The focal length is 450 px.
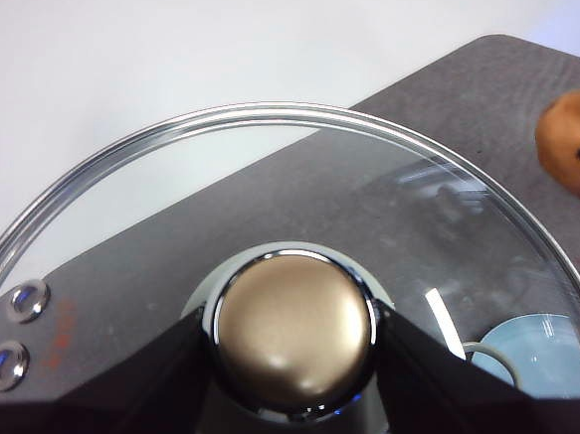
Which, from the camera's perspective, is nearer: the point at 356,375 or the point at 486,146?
the point at 356,375

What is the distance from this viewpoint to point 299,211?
76.6 centimetres

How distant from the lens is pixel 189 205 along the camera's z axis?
83.9 cm

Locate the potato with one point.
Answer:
(572, 145)

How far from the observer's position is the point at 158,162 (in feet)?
2.608

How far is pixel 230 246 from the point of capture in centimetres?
73.9

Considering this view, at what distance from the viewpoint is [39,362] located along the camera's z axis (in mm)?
654

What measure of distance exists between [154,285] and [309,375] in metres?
0.660

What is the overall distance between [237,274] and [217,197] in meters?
0.744

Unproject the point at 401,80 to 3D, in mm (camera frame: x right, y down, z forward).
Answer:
(244, -299, 997)

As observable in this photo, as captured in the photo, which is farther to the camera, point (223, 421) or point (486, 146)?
point (486, 146)

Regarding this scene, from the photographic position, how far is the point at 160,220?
0.823m

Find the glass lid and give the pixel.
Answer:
(166, 205)

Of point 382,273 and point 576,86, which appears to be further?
point 576,86

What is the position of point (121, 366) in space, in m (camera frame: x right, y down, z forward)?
(-0.034, 0.030, 0.090)

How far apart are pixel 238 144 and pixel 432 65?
1.607 feet

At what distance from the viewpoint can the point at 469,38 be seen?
3.391 ft

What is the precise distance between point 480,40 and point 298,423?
114.5 cm

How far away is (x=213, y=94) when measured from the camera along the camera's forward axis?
0.779m

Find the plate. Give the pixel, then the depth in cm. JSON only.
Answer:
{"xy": [538, 358], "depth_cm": 49.9}
